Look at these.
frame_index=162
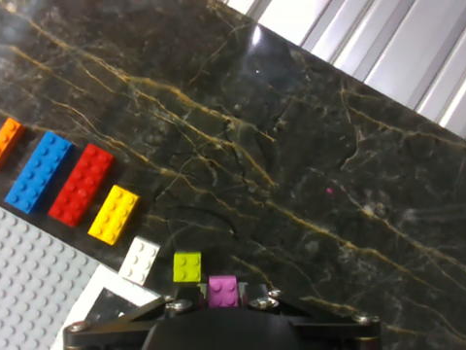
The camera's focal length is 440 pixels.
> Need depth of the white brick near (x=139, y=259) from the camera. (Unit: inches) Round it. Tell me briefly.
The white brick near (x=139, y=259) sits about 10 inches away.
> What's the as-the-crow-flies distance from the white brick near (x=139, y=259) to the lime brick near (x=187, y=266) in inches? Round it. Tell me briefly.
Approximately 1 inch.
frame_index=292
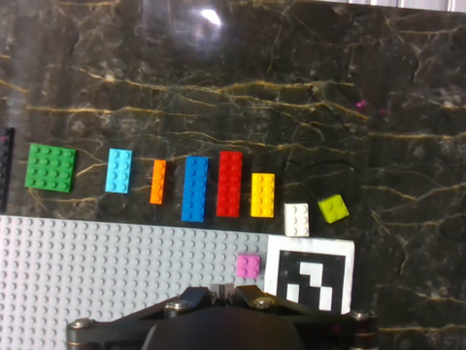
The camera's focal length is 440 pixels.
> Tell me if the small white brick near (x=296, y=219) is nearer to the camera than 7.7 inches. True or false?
False
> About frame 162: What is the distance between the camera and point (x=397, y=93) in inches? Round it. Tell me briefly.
The depth is 11 inches.
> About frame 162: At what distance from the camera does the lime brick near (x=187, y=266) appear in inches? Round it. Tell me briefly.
10 inches or so.
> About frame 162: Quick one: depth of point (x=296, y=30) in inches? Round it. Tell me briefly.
Around 11 inches.
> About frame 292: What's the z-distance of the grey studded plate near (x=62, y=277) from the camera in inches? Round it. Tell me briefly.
It's about 13 inches away.
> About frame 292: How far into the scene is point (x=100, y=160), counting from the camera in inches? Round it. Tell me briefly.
That's 13 inches.
